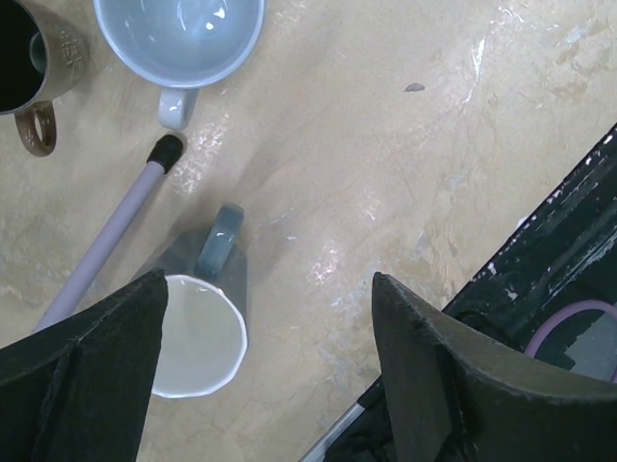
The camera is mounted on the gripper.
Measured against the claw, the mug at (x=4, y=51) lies left.
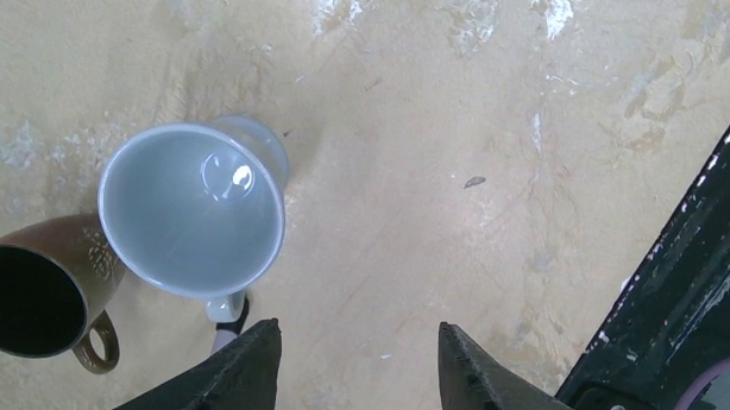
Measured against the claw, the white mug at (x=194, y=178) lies left.
